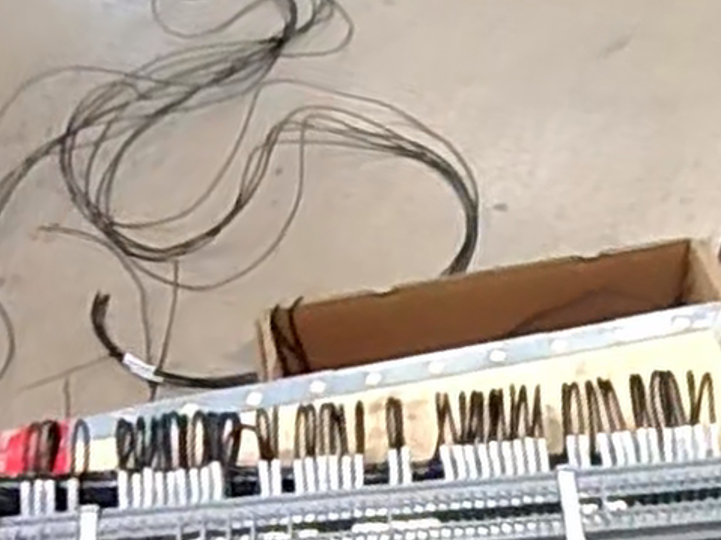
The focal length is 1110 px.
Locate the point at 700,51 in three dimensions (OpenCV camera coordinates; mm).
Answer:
(508, -326, 1651)

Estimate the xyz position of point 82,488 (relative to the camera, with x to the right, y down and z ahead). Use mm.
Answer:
(-153, 120, 619)

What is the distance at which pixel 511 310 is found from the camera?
0.996 metres

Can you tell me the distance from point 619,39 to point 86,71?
2.683ft

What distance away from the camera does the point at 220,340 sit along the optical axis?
1.292 metres

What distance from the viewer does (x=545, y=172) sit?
4.803 feet

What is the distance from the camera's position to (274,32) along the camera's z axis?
1.778 meters

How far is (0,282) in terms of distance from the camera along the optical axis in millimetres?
1414

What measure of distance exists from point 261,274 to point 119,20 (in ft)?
2.312

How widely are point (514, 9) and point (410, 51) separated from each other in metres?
0.207

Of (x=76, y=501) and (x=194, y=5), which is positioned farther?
(x=194, y=5)

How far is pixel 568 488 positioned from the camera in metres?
0.571

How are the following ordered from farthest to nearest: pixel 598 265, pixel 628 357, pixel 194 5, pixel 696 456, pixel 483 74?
pixel 194 5
pixel 483 74
pixel 598 265
pixel 628 357
pixel 696 456

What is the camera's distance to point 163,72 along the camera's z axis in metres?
1.725

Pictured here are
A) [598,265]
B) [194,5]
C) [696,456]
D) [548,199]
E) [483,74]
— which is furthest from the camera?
[194,5]

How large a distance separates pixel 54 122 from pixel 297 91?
1.217ft

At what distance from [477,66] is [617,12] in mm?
273

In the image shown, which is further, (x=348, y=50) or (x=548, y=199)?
(x=348, y=50)

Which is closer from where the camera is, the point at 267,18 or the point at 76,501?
the point at 76,501

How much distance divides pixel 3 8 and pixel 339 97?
2.245ft

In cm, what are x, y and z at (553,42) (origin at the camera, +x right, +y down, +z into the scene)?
(29.7, -35.0, 170.9)

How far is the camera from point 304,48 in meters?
1.734

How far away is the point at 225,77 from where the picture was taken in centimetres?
169.9
